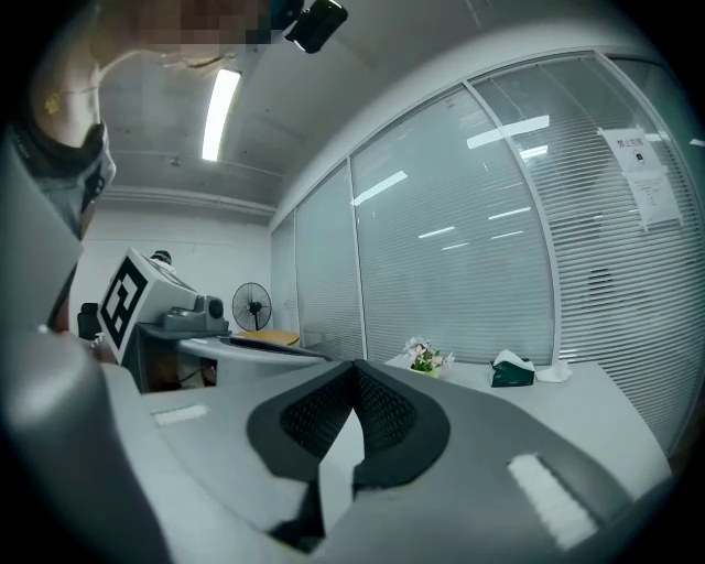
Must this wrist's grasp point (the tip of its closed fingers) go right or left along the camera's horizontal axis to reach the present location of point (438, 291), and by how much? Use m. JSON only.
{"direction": "right", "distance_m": 0.432}

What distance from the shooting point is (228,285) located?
2.364 m

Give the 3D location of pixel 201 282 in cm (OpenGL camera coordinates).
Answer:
(-249.6, -7.2, -211.5)

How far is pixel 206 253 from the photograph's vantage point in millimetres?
2225

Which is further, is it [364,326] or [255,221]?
[255,221]

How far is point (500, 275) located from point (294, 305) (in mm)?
1997

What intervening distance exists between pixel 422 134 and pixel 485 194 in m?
0.582

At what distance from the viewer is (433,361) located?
1.680 ft

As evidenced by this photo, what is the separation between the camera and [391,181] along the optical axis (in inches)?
39.40

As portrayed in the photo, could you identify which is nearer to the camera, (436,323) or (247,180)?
(436,323)

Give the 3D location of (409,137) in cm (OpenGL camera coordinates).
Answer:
(35.7, 94.2, -88.6)

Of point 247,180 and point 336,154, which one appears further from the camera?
point 247,180

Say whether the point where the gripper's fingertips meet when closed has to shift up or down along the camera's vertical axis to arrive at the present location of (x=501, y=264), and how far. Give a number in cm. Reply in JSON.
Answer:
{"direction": "up", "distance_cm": 11.0}

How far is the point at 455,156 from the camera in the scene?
69.7 cm

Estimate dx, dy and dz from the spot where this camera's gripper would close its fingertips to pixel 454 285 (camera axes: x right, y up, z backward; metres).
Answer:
(0.487, 0.015, -0.634)

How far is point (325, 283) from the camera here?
4.932 ft

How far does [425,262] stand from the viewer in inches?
33.47

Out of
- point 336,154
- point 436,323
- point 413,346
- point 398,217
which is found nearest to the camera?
point 413,346

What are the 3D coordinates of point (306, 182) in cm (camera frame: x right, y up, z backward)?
(-60.2, 118.3, -184.4)

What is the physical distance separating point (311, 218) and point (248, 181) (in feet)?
6.695

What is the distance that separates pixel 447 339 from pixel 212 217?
12.128 ft

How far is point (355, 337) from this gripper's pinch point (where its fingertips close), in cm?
118.1

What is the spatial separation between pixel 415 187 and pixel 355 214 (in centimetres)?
50.5

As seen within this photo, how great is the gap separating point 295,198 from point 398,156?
5.153ft

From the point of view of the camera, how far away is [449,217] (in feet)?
2.459

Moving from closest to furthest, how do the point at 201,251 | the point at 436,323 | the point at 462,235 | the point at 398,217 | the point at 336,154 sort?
the point at 462,235 < the point at 436,323 < the point at 398,217 < the point at 336,154 < the point at 201,251

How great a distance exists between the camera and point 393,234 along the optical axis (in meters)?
0.995
